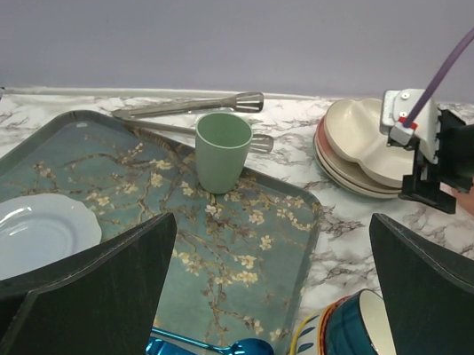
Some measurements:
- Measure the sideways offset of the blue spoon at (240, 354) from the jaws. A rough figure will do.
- 4 cm left.
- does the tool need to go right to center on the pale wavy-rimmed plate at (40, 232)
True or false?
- False.
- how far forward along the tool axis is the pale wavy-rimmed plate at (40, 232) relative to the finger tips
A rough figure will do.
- 14 cm.
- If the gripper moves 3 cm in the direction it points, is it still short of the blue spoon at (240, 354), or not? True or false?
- False.
